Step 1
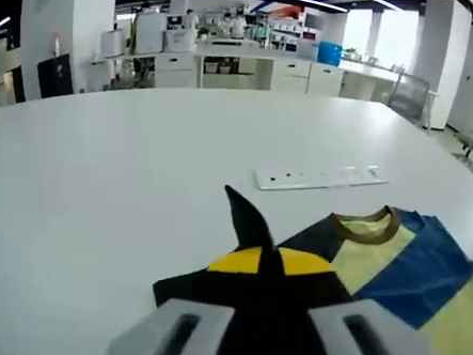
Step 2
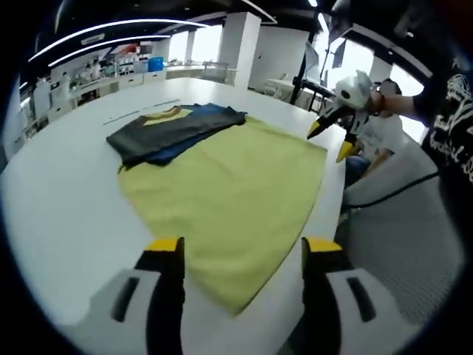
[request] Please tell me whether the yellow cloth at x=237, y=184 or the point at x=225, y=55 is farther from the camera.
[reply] point at x=225, y=55
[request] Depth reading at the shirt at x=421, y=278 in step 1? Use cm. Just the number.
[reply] 22
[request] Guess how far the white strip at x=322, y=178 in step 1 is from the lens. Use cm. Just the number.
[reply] 42
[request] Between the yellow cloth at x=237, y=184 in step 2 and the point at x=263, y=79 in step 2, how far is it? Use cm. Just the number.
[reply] 510
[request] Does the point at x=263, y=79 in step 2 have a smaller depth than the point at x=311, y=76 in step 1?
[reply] no
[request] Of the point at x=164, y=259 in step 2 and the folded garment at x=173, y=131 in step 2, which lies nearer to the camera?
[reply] point at x=164, y=259 in step 2
